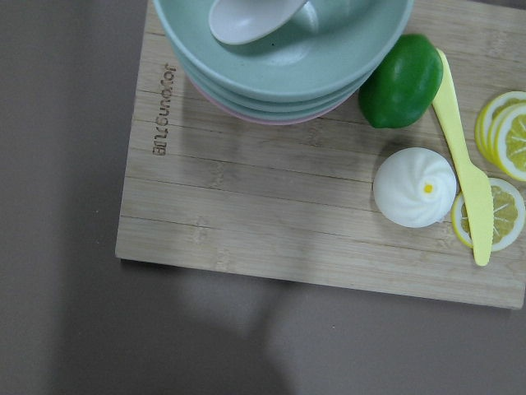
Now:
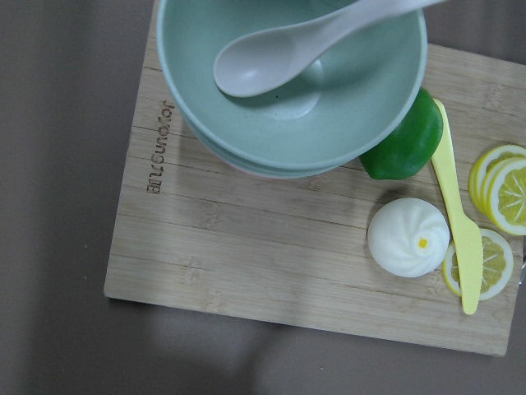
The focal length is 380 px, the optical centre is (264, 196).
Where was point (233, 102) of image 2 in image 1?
[229, 52]
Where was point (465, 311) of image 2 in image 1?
[478, 263]
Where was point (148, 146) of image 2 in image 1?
[152, 109]
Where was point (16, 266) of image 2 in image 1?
[32, 232]
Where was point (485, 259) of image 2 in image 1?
[495, 209]
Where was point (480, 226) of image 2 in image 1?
[489, 176]
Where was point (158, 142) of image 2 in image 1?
[161, 105]
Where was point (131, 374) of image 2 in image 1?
[145, 336]
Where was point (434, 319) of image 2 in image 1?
[446, 272]
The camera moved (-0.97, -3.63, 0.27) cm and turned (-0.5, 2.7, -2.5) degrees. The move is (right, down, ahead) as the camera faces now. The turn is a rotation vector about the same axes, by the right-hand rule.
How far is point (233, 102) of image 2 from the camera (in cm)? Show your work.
In image 1: (229, 52)
Lens distortion: small
Without the rotation = (229, 52) rotated by (0.5, -2.7, 2.5) degrees = (217, 46)
Parallax in y = 46 - 102 = -56 px
Pixels from centre = 46 - 196 = -150 px
Depth = (focal length * move down - pixels from centre * move ahead) / parallax = (380 * (-3.63) - (-150) * 0.27) / (-56) = (-1379.4 - (-40.5)) / (-56) = -1338.9 / (-56) = 23.9 cm
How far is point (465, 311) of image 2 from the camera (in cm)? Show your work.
In image 1: (478, 263)
Lens distortion: small
Without the rotation = (478, 263) rotated by (0.5, -2.7, 2.5) degrees = (452, 267)
Parallax in y = 267 - 311 = -44 px
Pixels from centre = 267 - 196 = 71 px
Depth = (focal length * move down - pixels from centre * move ahead) / parallax = (380 * (-3.63) - 71 * 0.27) / (-44) = (-1379.4 - 19.17) / (-44) = -1398.57 / (-44) = 31.8 cm
